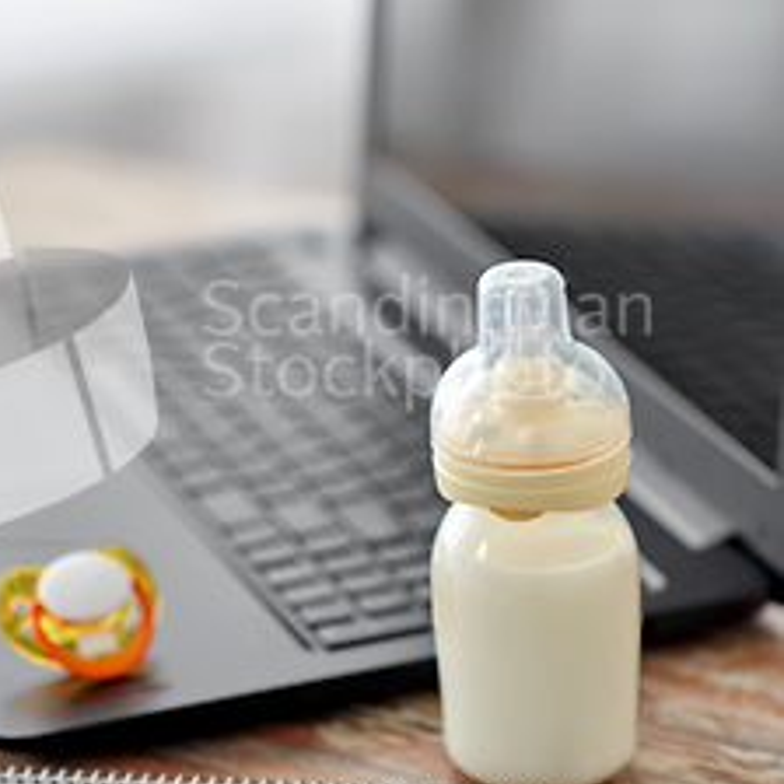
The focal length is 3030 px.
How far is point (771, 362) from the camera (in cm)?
92.9
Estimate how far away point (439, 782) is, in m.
0.873
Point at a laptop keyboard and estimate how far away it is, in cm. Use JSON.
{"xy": [292, 453], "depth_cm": 105.1}
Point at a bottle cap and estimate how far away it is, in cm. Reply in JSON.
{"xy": [530, 404], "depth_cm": 82.6}
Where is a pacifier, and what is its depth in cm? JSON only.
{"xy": [78, 614], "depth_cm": 89.5}
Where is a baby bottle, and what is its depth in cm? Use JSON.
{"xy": [537, 551], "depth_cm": 84.1}
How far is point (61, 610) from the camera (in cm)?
89.7
